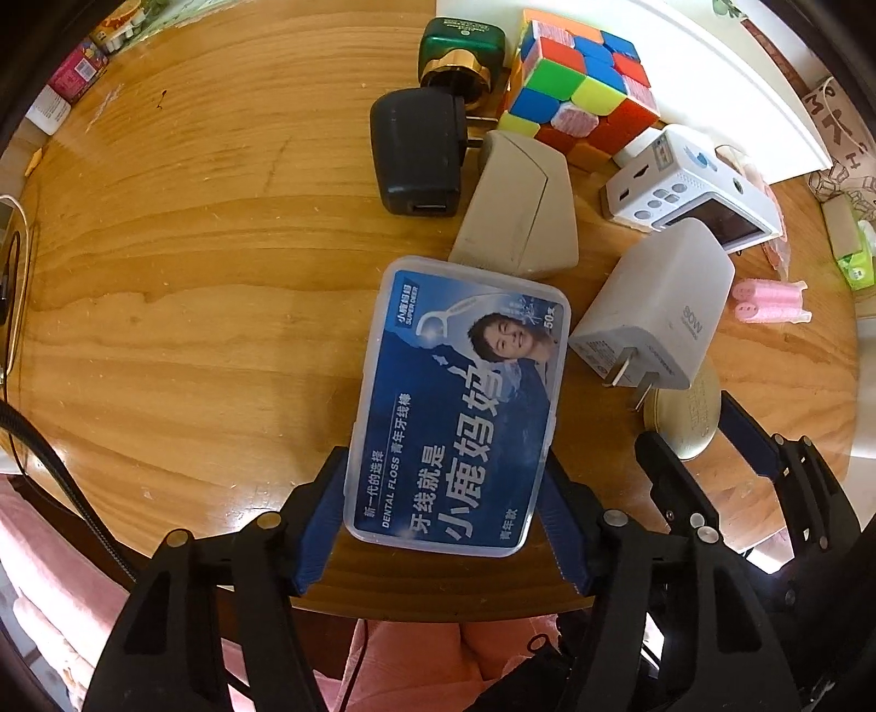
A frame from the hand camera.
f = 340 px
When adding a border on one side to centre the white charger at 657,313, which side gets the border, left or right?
right

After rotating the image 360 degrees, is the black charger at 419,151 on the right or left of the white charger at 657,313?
left

